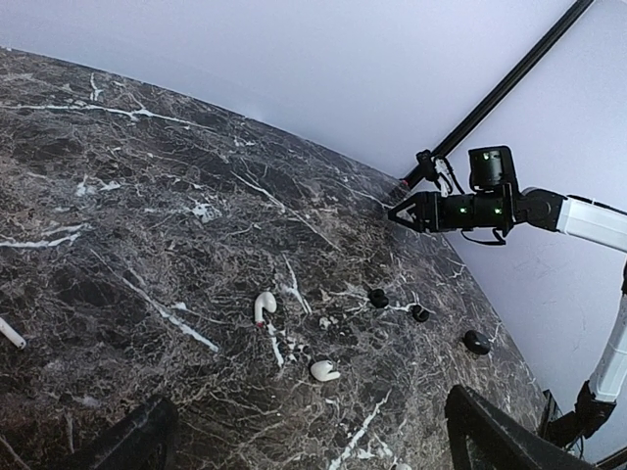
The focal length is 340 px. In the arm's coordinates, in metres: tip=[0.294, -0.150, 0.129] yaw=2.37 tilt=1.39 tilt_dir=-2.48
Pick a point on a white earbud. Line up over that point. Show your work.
White earbud: at (320, 369)
Where the gripper would land: (183, 469)
Offset right in the picture ≈ 0.091 m
Offset up in the picture ≈ 0.100 m
Picture right, in the arm's axes = (cos(yaw), sin(yaw)) = (cos(2.37), sin(2.37)) = (-0.717, 0.697)
Picture up, in the arm's axes = (-sin(yaw), cos(yaw)) = (-0.697, -0.717)
Move = offset right × picture right + offset up × picture up = 0.091 × (-0.717, 0.697) + 0.100 × (-0.697, -0.717) = (-0.135, -0.008) m
Target = tip + move = (0.294, -0.150) + (-0.135, -0.008) = (0.159, -0.158) m
Distance to move = √((-0.135)² + (-0.008)²) = 0.135 m
Already lined up (within 0.02 m)? 0.135 ≥ 0.02, so no
